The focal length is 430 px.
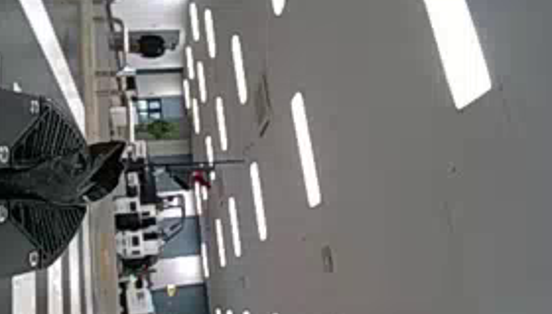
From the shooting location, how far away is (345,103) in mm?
3745

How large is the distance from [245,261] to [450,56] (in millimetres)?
6128

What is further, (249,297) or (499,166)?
(249,297)

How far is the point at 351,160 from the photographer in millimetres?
3708

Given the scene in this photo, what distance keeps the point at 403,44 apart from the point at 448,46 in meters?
0.446

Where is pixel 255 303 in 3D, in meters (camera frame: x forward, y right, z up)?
(7.442, -0.379, -2.593)

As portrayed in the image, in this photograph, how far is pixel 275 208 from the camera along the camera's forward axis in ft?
19.323

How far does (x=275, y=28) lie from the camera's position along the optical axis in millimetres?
5353

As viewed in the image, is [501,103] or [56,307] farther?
[56,307]

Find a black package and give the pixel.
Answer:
[105, 168]

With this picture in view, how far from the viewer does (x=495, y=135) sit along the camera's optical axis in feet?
7.387

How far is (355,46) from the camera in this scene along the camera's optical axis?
3513mm

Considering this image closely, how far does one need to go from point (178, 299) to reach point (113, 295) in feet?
20.414

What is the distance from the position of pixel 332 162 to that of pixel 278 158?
155.4cm

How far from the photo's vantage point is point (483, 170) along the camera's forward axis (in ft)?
7.666

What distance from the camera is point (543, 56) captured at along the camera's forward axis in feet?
6.504

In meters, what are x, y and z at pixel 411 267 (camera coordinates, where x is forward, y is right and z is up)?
(2.989, 0.902, -0.754)

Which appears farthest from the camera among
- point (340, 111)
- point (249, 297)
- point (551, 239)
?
point (249, 297)
